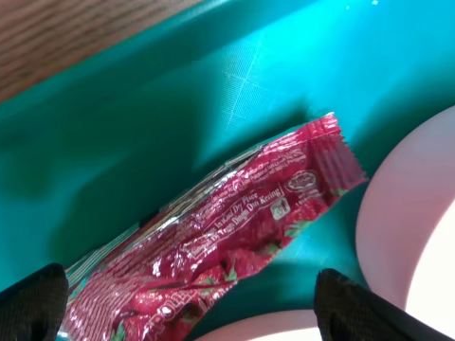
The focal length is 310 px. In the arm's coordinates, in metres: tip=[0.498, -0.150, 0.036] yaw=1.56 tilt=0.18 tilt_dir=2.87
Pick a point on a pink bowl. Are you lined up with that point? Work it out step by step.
Pink bowl: pixel (419, 218)
Spot straight below the gripper: (187, 250)
Gap right in the picture: about 0.065 m
Gap up in the picture: about 0.024 m
Picture right, in the arm's axes = (cos(yaw), sin(yaw)) = (cos(1.56), sin(1.56)) = (0.011, 1.000)
Picture up, in the arm's axes = (-sin(yaw), cos(yaw)) = (-1.000, 0.011)
Move = gap right * picture right + gap up * picture up = 0.065 * (0.011, 1.000) + 0.024 * (-1.000, 0.011) = (-0.023, 0.065) m
New position = tip + move = (0.498, -0.150) + (-0.023, 0.065) = (0.475, -0.085) m
Length of the move = sqrt((-0.023)^2 + 0.065^2) = 0.069 m
Lined up (within 0.02 m)? 0.069 >= 0.02, so no
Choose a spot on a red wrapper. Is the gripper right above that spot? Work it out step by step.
Red wrapper: pixel (219, 236)
Spot straight below the gripper: (187, 250)
Gap right in the picture: about 0.012 m
Gap up in the picture: about 0.005 m
Picture right, in the arm's axes = (cos(yaw), sin(yaw)) = (cos(1.56), sin(1.56)) = (0.011, 1.000)
Picture up, in the arm's axes = (-sin(yaw), cos(yaw)) = (-1.000, 0.011)
Move = gap right * picture right + gap up * picture up = 0.012 * (0.011, 1.000) + 0.005 * (-1.000, 0.011) = (-0.005, 0.012) m
New position = tip + move = (0.498, -0.150) + (-0.005, 0.012) = (0.493, -0.138) m
Length of the move = sqrt((-0.005)^2 + 0.012^2) = 0.013 m
Lined up (within 0.02 m)? 0.013 < 0.02, so yes
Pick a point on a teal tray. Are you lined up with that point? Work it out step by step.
Teal tray: pixel (78, 142)
Spot straight below the gripper: (187, 250)
Gap right in the picture: about -0.041 m
Gap up in the picture: about 0.037 m
Picture right, in the arm's axes = (cos(yaw), sin(yaw)) = (cos(1.56), sin(1.56)) = (0.011, 1.000)
Picture up, in the arm's axes = (-sin(yaw), cos(yaw)) = (-1.000, 0.011)
Move = gap right * picture right + gap up * picture up = -0.041 * (0.011, 1.000) + 0.037 * (-1.000, 0.011) = (-0.037, -0.041) m
New position = tip + move = (0.498, -0.150) + (-0.037, -0.041) = (0.461, -0.191) m
Length of the move = sqrt((-0.037)^2 + (-0.041)^2) = 0.055 m
Lined up (within 0.02 m)? 0.055 >= 0.02, so no
